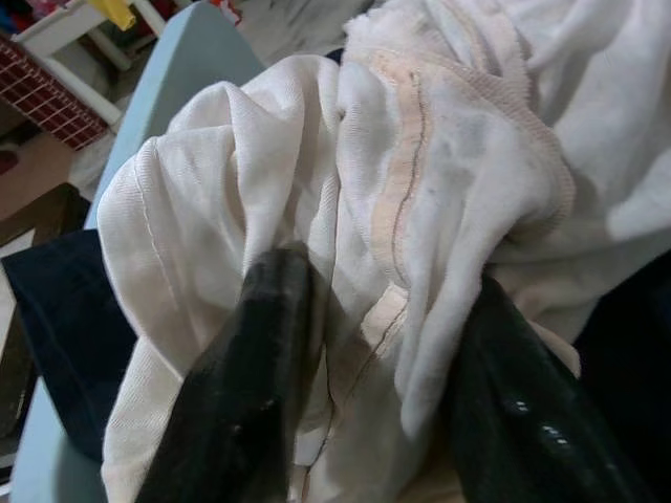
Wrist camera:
Q: Is the surface at x=72, y=200 less than 100 centimetres away from where the picture was taken? Reply YES or NO.
A: YES
Q: What's the distance to the surface at x=503, y=184 from the camera position in cm?
A: 7.5
Q: For this photo, is the surface at x=617, y=187 or the surface at x=426, y=312 closer to the camera?
A: surface at x=426, y=312
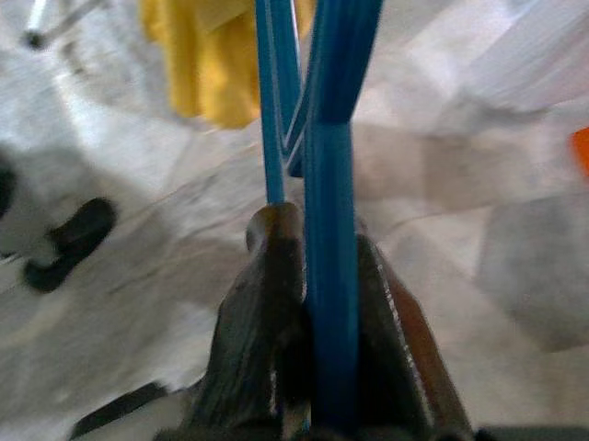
Q: Is the surface at x=538, y=406 less than 120 centimetres away from where the picture was taken? Reply YES or NO.
A: YES
Q: What's the distance to the surface at x=568, y=56 from the camera position in cm?
A: 68.3
Q: For this photo, is the surface at x=17, y=308 or the surface at x=425, y=230 closer to the camera?
A: surface at x=17, y=308
